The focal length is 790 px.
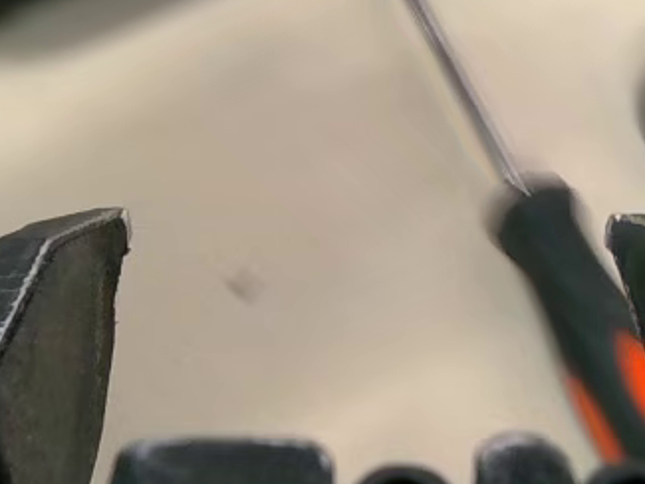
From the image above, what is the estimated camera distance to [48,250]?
7.7 centimetres

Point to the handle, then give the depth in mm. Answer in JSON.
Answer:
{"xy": [586, 316], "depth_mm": 189}

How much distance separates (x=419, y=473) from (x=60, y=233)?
4.6 cm

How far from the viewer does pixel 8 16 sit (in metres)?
0.232

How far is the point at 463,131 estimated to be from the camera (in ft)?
0.731

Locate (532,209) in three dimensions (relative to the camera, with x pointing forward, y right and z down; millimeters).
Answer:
(200, 53, -8)

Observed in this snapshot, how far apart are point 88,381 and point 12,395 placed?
0.066 ft

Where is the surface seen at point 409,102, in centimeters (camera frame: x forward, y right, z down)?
(22.5, 2.5, -4.0)

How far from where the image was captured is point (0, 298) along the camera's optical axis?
69 millimetres

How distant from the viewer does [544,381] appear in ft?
0.654

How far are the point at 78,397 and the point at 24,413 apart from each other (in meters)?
0.014

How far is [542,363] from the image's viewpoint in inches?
7.91

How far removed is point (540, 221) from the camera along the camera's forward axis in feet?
0.655

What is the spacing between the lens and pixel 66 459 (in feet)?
0.249
